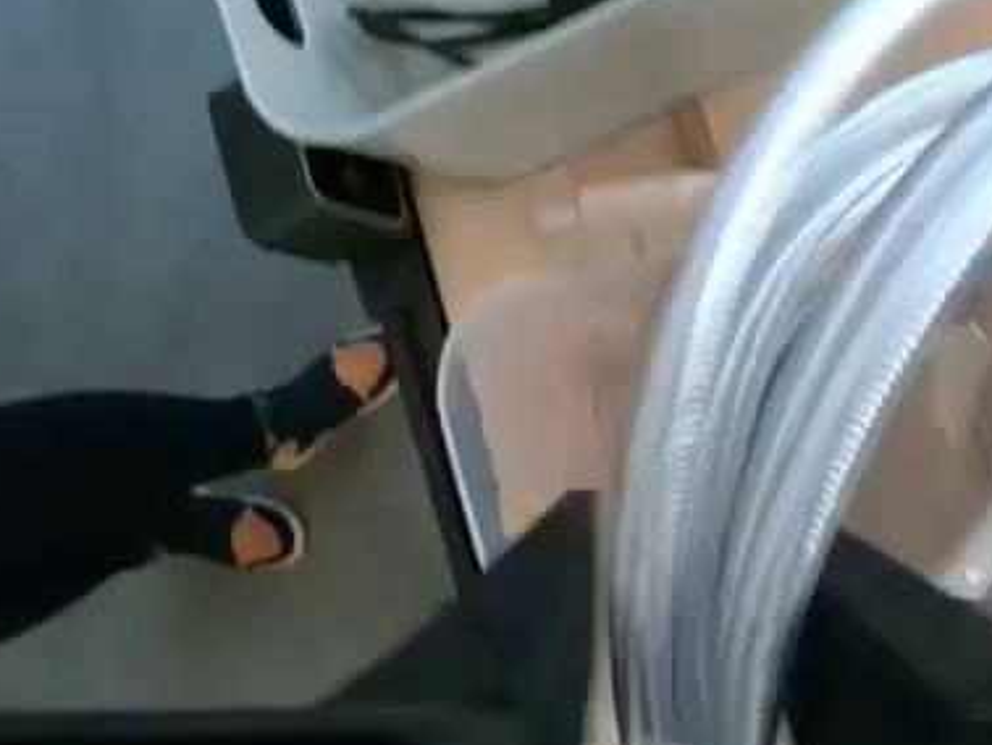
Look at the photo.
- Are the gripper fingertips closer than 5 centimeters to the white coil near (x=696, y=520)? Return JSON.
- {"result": true}
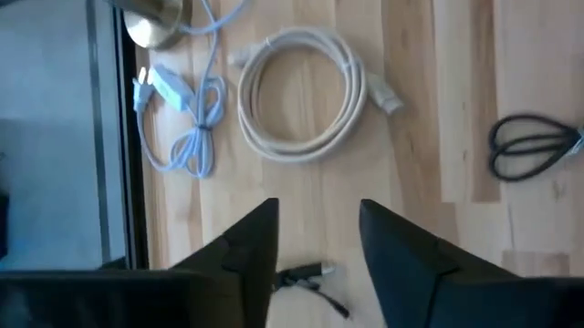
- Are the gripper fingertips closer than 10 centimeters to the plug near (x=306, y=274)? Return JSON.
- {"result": false}
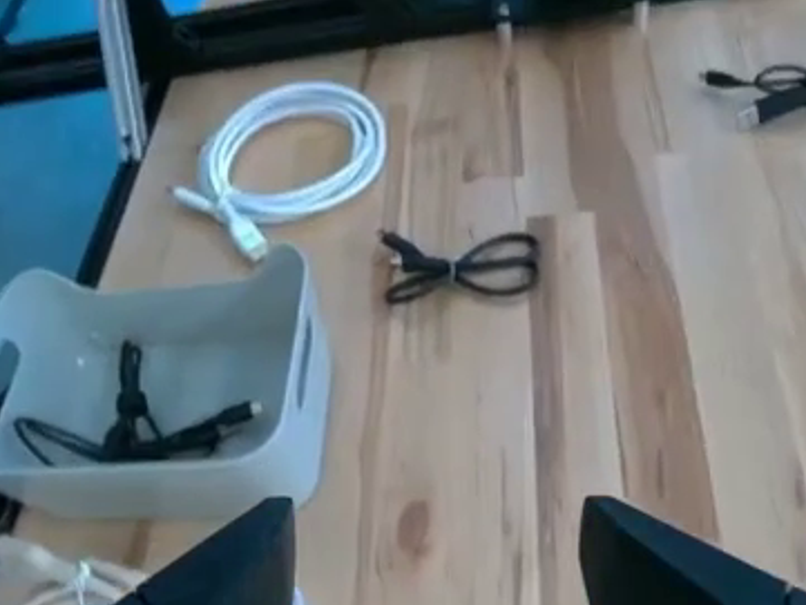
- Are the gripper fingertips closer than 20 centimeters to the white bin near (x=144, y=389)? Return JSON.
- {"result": false}
